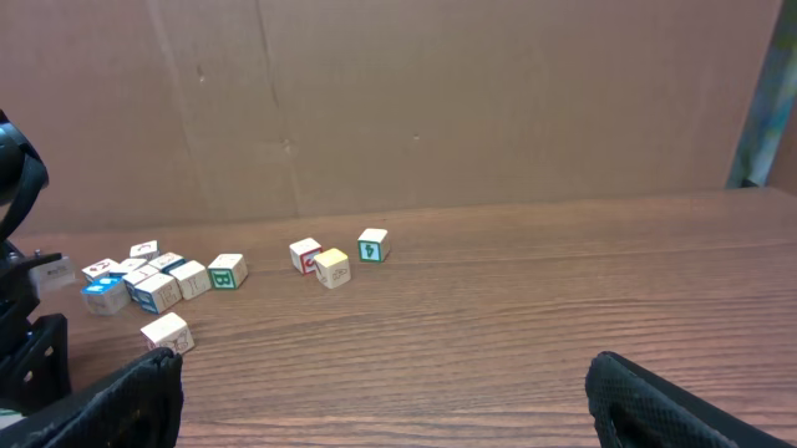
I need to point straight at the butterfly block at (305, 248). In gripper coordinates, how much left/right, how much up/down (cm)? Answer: To center the butterfly block at (305, 248) on the tool axis, the gripper moves 10.8 cm to the left and 15.5 cm down.
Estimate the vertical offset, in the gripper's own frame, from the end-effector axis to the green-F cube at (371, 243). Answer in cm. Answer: In the gripper's own frame, the vertical correction needed to align with the green-F cube at (371, 243) is 15.3 cm down.
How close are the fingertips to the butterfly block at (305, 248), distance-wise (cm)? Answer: The fingertips are 39.7 cm from the butterfly block at (305, 248).
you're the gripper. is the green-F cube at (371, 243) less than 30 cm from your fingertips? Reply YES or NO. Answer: NO.
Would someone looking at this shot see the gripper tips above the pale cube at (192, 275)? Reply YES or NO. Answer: NO.
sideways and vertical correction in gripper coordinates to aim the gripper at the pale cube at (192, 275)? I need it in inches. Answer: Aligning the claw with the pale cube at (192, 275) in the end effector's frame takes 9.0 in to the left and 6.7 in down.
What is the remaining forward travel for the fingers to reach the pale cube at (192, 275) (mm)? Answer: Something like 311 mm.
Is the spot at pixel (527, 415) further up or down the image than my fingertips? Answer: In the image, the spot at pixel (527, 415) appears further down.
